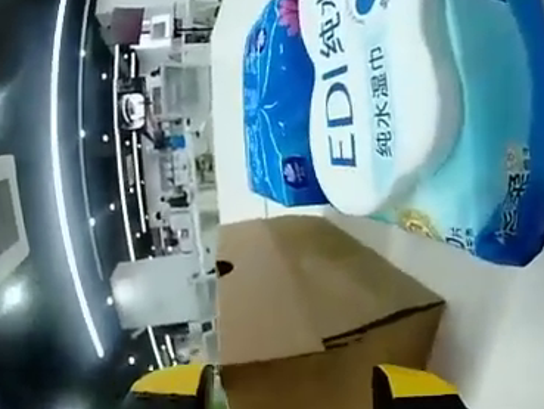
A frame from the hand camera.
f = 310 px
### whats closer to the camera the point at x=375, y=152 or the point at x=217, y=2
point at x=375, y=152

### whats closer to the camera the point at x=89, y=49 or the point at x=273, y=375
point at x=273, y=375

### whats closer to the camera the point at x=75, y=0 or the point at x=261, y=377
point at x=261, y=377

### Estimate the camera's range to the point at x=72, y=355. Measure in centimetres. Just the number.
297

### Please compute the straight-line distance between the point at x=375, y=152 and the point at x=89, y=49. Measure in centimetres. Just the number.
623

